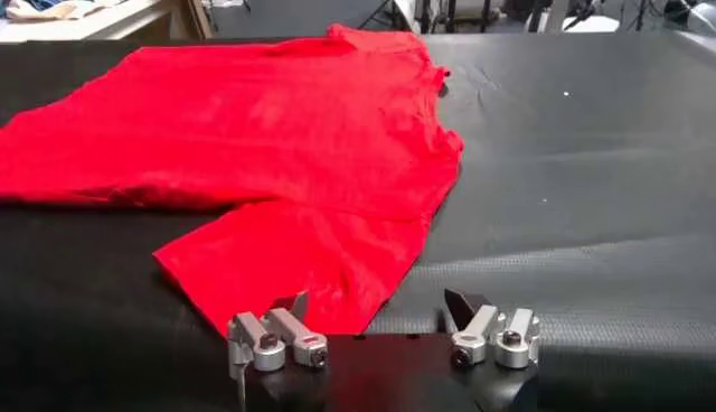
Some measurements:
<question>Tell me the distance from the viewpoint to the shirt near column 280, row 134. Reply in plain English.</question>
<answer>The shirt near column 280, row 134 is at a depth of 405 millimeters.</answer>
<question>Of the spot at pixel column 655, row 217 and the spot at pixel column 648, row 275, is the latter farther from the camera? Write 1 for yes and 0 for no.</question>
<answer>0</answer>
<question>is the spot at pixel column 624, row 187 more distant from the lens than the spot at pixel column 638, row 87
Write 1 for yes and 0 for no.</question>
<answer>0</answer>
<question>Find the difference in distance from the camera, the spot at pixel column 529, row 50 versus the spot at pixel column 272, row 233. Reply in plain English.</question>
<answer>Subtracting the depth of the spot at pixel column 272, row 233 from that of the spot at pixel column 529, row 50 gives 309 millimeters.</answer>
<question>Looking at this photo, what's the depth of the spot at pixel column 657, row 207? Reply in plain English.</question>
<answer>The spot at pixel column 657, row 207 has a depth from the camera of 312 millimeters.</answer>
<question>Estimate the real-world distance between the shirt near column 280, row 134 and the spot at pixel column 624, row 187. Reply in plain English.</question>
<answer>Going straight from the shirt near column 280, row 134 to the spot at pixel column 624, row 187 covers 343 millimeters.</answer>
